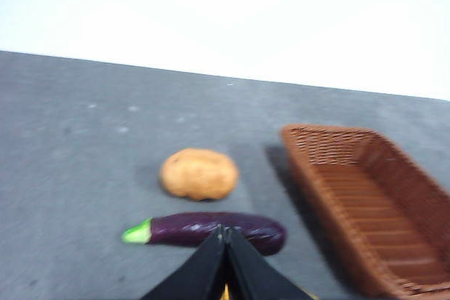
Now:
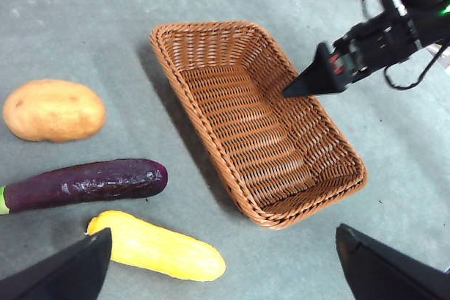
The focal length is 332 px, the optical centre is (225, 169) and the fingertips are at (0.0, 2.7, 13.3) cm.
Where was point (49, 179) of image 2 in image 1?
[185, 217]
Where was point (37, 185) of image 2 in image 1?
[175, 221]
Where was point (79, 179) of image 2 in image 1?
[210, 221]
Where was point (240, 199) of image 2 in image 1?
[368, 263]
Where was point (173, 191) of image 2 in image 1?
[289, 258]
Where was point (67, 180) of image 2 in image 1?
[200, 220]
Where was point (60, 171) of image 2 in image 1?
[195, 214]
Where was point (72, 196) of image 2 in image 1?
[201, 235]
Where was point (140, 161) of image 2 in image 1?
[261, 219]
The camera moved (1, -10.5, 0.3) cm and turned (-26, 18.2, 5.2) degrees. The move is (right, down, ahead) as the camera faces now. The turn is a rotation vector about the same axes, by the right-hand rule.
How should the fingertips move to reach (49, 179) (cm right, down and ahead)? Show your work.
Same point in image 1: (185, 217)
Lens distortion: small
Without the rotation = (185, 217) rotated by (26, -18.2, -5.2) degrees = (62, 68)
Parallax in y = 68 − 179 = -111 px
Pixels from centre = 68 − 169 = -101 px
Depth = (focal length × move down − pixels from centre × move ahead) ÷ parallax = (332 × (-10.5) − (-101) × 0.3) ÷ (-111) = (-3486 − (-30.3)) ÷ (-111) = -3455.7 ÷ (-111) = 31.1 cm
Right of the camera = (x − centre x) × depth ÷ focal length = (49 − 225) × 31.1 ÷ 332 = -16.5 cm
Down from the camera = (y − centre y) × depth ÷ focal length = (179 − 169) × 31.1 ÷ 332 = 0.9 cm
Offset = (right, down, depth) − fingertips = (-16.5, 0.9, 31.1) − (0.0, 2.7, 13.3) = (-16.5, -1.8, 17.8) cm
Between the fingers? no
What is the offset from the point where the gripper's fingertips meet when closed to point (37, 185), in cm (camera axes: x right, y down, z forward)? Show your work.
Same point in image 1: (175, 221)
Lens distortion: small
Without the rotation = (175, 221) rotated by (26, -18.2, -5.2) degrees = (50, 74)
Parallax in y = 74 − 185 = -111 px
Pixels from centre = 74 − 169 = -95 px
Depth = (focal length × move down − pixels from centre × move ahead) ÷ parallax = (332 × (-10.5) − (-95) × 0.3) ÷ (-111) = (-3486 − (-28.5)) ÷ (-111) = -3457.5 ÷ (-111) = 31.1 cm
Right of the camera ≈ -17.4 cm
Down from the camera ≈ 1.6 cm
Offset = (right, down, depth) − fingertips = (-17.4, 1.6, 31.1) − (0.0, 2.7, 13.3) = (-17.4, -1.1, 17.8) cm
Between the fingers? no
